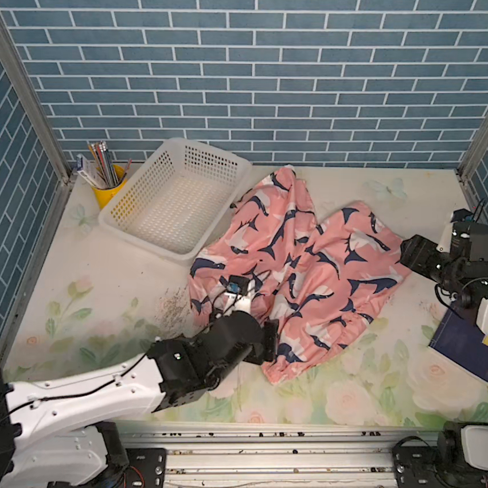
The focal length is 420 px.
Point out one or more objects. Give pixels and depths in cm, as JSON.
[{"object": "yellow metal pencil cup", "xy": [102, 195], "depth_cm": 105.4}, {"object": "striped pencil bundle", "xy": [109, 175], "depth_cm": 106.9}]
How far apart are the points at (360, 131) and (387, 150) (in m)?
0.120
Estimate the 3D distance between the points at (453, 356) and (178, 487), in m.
0.596
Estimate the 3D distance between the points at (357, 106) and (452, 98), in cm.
24.4
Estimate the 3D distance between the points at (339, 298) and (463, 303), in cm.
33.3
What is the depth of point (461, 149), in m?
1.226
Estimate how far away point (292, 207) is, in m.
1.052
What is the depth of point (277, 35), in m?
0.951
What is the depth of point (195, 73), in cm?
102.4
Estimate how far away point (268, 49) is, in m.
0.968
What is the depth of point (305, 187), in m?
1.159
